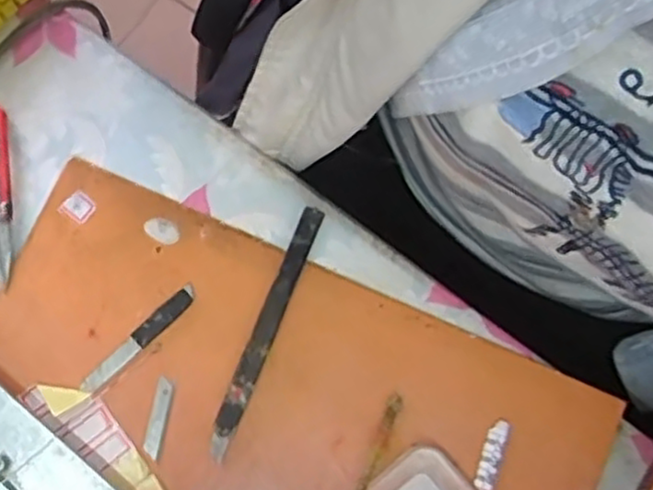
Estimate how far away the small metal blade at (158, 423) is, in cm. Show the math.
Edge pixels: (168, 379), (149, 456)
Real size across the line of sight ≈ 4.1 cm
Size in pixels = √((168 - 149)² + (456 - 379)²) = 79 px
Focal length ≈ 720 px
Depth = focal length · real size / size in pixels = 720 · 4.1 / 79 = 37.4 cm
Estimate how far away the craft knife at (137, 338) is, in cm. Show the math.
Edge pixels: (82, 391), (193, 289)
Real size across the line of sight ≈ 7.9 cm
Size in pixels = √((193 - 82)² + (391 - 289)²) = 151 px
Depth = focal length · real size / size in pixels = 720 · 7.9 / 151 = 37.7 cm
